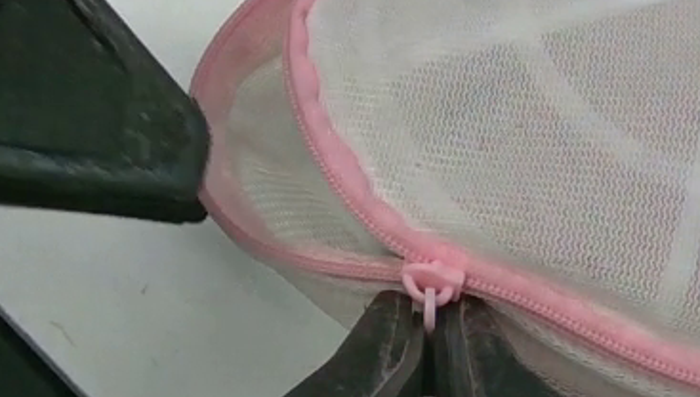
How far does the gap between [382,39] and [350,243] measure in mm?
39

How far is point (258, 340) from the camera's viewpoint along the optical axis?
11.57 inches

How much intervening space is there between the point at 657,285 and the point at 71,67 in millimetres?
97

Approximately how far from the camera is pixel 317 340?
285mm

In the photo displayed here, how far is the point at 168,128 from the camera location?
0.125m

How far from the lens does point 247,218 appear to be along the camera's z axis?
0.159 m

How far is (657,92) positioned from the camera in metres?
0.146

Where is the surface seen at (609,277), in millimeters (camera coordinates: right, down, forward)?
(44, 13, 135)

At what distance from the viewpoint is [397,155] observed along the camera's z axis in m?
0.147

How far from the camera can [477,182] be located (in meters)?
0.143

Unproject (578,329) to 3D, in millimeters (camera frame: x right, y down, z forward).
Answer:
(37, 21, 131)

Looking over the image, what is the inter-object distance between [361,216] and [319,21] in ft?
0.128

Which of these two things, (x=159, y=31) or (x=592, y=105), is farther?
(x=159, y=31)

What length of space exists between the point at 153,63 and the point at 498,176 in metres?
0.060

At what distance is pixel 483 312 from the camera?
12.9 centimetres

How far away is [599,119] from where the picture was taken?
145mm

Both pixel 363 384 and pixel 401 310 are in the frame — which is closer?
pixel 363 384

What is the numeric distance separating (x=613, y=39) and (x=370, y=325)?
2.85 inches

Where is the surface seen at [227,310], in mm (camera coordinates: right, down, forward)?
(-43, 40, 303)

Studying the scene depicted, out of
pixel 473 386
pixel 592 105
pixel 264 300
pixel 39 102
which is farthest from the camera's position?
pixel 264 300

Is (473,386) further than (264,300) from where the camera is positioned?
No

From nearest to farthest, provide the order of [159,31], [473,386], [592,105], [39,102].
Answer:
[473,386] → [39,102] → [592,105] → [159,31]

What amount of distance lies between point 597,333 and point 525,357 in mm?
14
